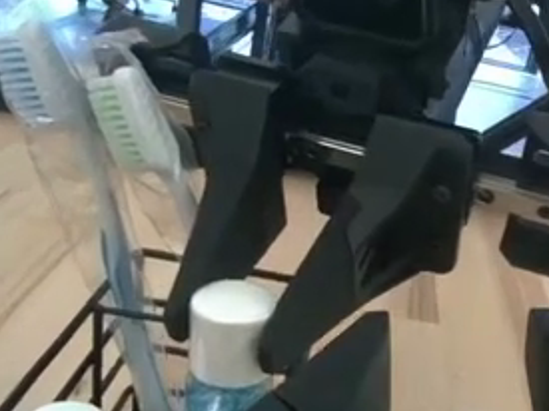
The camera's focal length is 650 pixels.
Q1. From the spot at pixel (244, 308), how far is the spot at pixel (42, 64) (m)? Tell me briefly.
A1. Around 0.087 m, point to point.

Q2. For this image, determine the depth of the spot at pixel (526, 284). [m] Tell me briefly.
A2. Roughly 0.472 m from the viewpoint.

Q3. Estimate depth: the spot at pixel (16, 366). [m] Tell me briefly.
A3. Estimated at 0.344 m.

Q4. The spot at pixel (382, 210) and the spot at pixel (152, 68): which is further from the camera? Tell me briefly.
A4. I think the spot at pixel (152, 68).

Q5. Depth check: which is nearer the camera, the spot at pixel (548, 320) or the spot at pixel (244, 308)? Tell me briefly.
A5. The closer one is the spot at pixel (548, 320).

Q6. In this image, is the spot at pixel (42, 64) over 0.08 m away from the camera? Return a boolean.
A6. True

